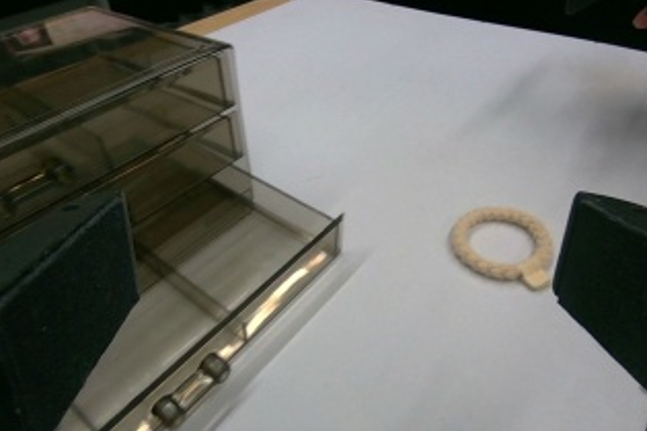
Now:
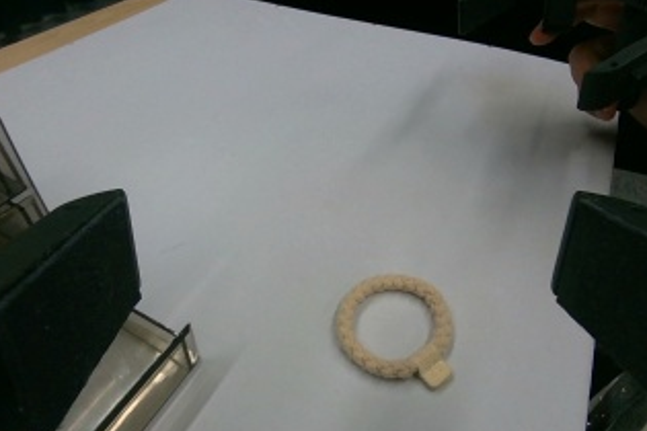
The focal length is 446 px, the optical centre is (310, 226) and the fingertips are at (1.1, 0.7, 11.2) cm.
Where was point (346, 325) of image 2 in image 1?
[461, 238]
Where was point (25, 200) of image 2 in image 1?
[232, 113]
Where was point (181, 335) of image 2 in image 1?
[337, 220]
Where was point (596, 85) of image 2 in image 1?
out of view
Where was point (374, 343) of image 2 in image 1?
[485, 253]
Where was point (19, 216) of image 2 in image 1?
[225, 126]
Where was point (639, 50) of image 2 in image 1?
out of view
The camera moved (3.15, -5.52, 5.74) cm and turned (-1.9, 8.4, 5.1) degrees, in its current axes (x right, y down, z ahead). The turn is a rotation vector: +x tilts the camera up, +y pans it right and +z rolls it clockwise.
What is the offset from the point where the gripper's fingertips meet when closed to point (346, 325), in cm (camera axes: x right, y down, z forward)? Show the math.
Same point in image 1: (461, 238)
Lens distortion: small
Corrected for the turn = (461, 238) rotated by (1.9, -8.4, -5.1) degrees = (391, 213)
Disparity in y = 213 − 325 = -112 px
Pixels from centre = 213 − 226 = -13 px
Depth = (focal length × move down − pixels from centre × move ahead) / disparity = (446 × (-5.52) − (-13) × 5.74) / (-112) = (-2461.92 − (-74.62)) / (-112) = -2387.3 / (-112) = 21.3 cm
Right of the camera = (x − centre x) × depth / focal length = (346 − 310) × 21.3 / 446 = 1.7 cm
Down from the camera = (y − centre y) × depth / focal length = (325 − 226) × 21.3 / 446 = 4.7 cm
Offset = (right, down, depth) − fingertips = (1.7, 4.7, 21.3) − (1.1, 0.7, 11.2) = (0.6, 4.0, 10.1) cm
Would closing now pinch that exact spot? no
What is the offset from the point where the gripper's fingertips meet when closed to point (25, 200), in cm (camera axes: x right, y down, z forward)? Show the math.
Same point in image 1: (232, 113)
Lens distortion: small
Corrected for the turn = (232, 113) rotated by (1.9, -8.4, -5.1) degrees = (150, 103)
Disparity in x = 150 − 25 = 125 px
Pixels from centre = 150 − 310 = -160 px
Depth = (focal length × move right − pixels from centre × move ahead) / disparity = (446 × 3.15 − (-160) × 5.74) / 125 = (1404.9 − (-918.4)) / 125 = 2323.3 / 125 = 18.6 cm
Right of the camera = (x − centre x) × depth / focal length = (25 − 310) × 18.6 / 446 = -11.9 cm
Down from the camera = (y − centre y) × depth / focal length = (200 − 226) × 18.6 / 446 = -1.1 cm
Offset = (right, down, depth) − fingertips = (-11.9, -1.1, 18.6) − (1.1, 0.7, 11.2) = (-13.0, -1.8, 7.4) cm
Would closing now pinch that exact spot? no
